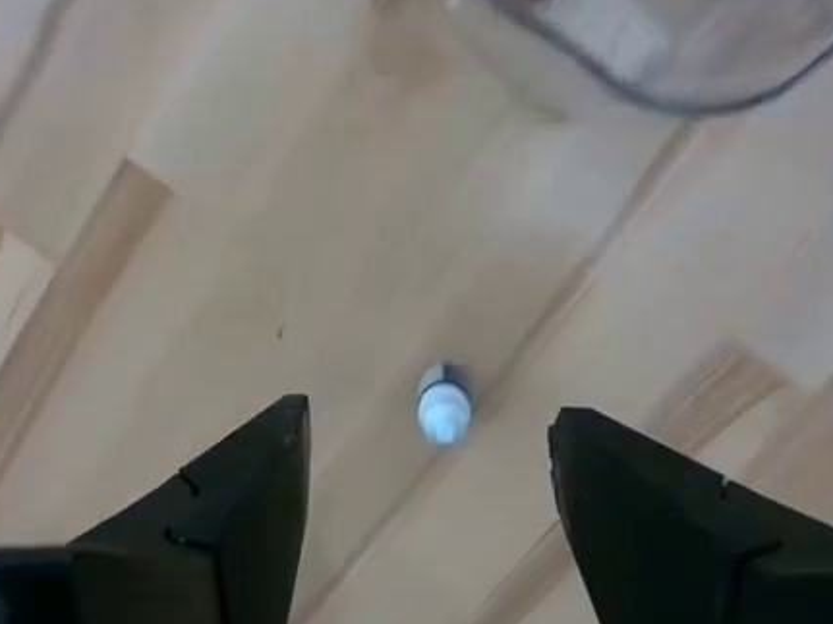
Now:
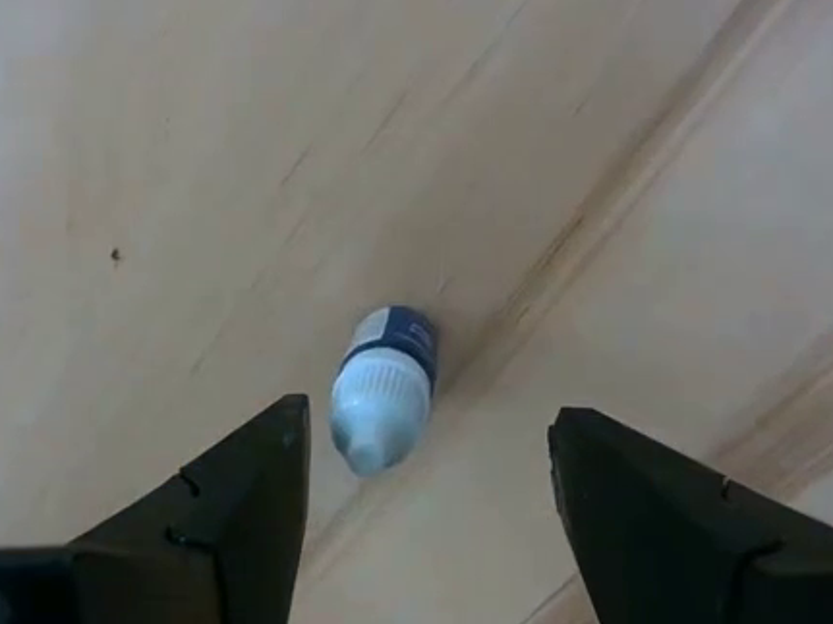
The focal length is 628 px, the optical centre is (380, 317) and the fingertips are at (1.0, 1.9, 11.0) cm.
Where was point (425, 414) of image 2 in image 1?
[469, 417]
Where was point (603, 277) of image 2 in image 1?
[561, 346]
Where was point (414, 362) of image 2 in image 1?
[461, 390]
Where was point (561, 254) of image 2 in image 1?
[538, 333]
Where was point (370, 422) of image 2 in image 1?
[447, 416]
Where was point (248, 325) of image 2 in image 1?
[357, 372]
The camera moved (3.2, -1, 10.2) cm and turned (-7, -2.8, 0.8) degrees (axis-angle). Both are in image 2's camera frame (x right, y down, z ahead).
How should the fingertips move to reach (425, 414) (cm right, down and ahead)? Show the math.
Same point in image 1: (469, 417)
Lens distortion: small
With the camera's turn undone = (469, 417) rotated by (7, 2.8, -0.8) degrees = (500, 338)
Shift in y = 338 - 414 = -76 px
Pixels from centre = 338 - 317 = 21 px
Depth = (focal length × move down - pixels from centre × move ahead) / shift = (628 × (-1) - 21 × 10.2) / (-76) = (-628 - 214.2) / (-76) = -842.2 / (-76) = 11.1 cm
Right of the camera = (x - centre x) × depth / focal length = (425 - 380) × 11.1 / 628 = 0.8 cm
Down from the camera = (y - centre y) × depth / focal length = (414 - 317) × 11.1 / 628 = 1.7 cm
Offset = (right, down, depth) - fingertips = (0.8, 1.7, 11.1) - (1.0, 1.9, 11.0) = (-0.2, -0.2, 0.1) cm
Would closing now pinch that exact spot? yes
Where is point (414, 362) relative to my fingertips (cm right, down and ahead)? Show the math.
Same point in image 1: (461, 390)
Lens distortion: small
With the camera's turn undone = (461, 390) rotated by (7, 2.8, -0.8) degrees = (492, 312)
Shift in x = 492 - 414 = 78 px
Pixels from centre = 492 - 380 = 112 px
Depth = (focal length × move right - pixels from centre × move ahead) / shift = (628 × 3.2 - 112 × 10.2) / 78 = (2009.6 - 1142.4) / 78 = 867.2 / 78 = 11.1 cm
Right of the camera = (x - centre x) × depth / focal length = (414 - 380) × 11.1 / 628 = 0.6 cm
Down from the camera = (y - centre y) × depth / focal length = (362 - 317) × 11.1 / 628 = 0.8 cm
Offset = (right, down, depth) - fingertips = (0.6, 0.8, 11.1) - (1.0, 1.9, 11.0) = (-0.4, -1.1, 0.1) cm
Would closing now pinch that exact spot? maybe
